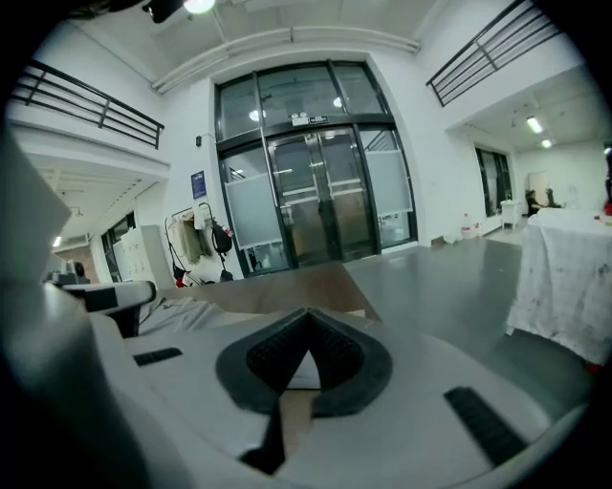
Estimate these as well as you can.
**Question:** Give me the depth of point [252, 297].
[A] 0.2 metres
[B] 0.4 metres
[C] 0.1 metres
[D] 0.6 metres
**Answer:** B

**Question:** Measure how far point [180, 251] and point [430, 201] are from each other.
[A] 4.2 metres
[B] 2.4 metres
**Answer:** A

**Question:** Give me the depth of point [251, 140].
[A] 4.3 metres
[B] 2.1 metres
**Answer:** B

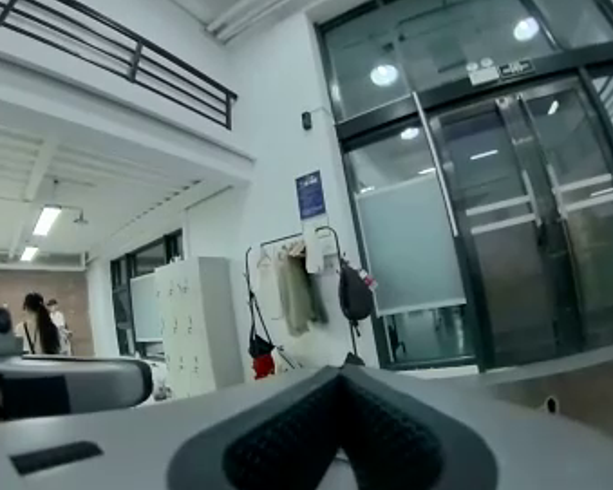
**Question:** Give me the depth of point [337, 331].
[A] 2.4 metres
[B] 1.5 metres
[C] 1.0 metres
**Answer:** A

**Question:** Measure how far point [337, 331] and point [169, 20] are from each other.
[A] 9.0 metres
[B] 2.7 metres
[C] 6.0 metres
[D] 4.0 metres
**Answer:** D

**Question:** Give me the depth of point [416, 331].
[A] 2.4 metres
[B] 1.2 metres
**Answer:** A

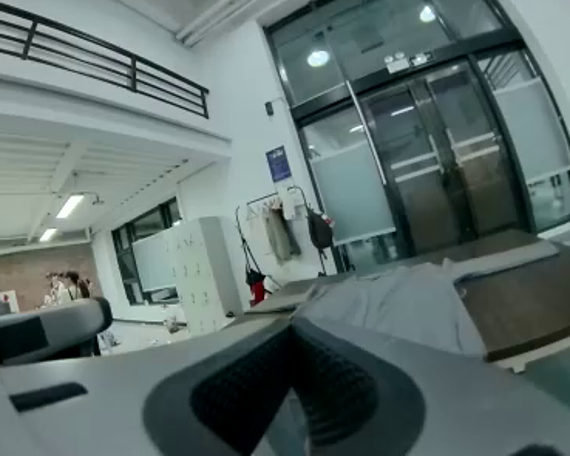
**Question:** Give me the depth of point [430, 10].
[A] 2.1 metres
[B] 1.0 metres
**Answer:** A

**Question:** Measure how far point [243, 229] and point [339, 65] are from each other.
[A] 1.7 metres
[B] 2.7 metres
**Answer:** B

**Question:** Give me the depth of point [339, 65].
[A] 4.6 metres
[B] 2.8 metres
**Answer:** B

